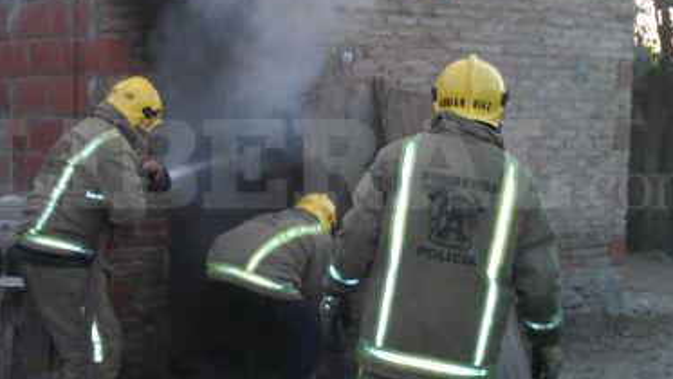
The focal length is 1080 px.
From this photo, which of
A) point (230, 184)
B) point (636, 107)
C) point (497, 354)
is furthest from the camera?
point (636, 107)

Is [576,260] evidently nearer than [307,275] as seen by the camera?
No

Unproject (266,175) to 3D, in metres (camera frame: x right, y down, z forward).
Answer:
(-0.46, -0.09, 6.99)

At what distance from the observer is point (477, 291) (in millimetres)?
3821

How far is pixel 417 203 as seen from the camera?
151 inches

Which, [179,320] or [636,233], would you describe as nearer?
[179,320]

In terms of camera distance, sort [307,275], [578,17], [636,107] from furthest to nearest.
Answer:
[636,107] → [578,17] → [307,275]

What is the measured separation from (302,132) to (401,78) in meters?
0.94

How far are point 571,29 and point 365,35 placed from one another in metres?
2.08

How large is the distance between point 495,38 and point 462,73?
423 cm

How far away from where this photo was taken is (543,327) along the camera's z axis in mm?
4022

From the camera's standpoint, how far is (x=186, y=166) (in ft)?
22.0

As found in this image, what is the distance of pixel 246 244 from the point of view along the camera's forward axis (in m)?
5.74

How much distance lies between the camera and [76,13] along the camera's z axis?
6.42 meters

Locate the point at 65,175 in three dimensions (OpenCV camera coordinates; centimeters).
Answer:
(-130, -6, 516)

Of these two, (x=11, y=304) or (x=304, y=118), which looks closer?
(x=11, y=304)

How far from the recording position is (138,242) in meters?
6.49

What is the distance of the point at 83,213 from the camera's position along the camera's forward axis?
515 centimetres

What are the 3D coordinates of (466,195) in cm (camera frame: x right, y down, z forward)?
(45, 2, 381)

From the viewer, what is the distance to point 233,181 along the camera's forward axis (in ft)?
22.7

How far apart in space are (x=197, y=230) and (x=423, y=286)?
3.24m

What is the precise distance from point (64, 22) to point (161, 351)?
2.10 metres

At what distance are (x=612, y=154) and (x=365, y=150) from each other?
2732 mm
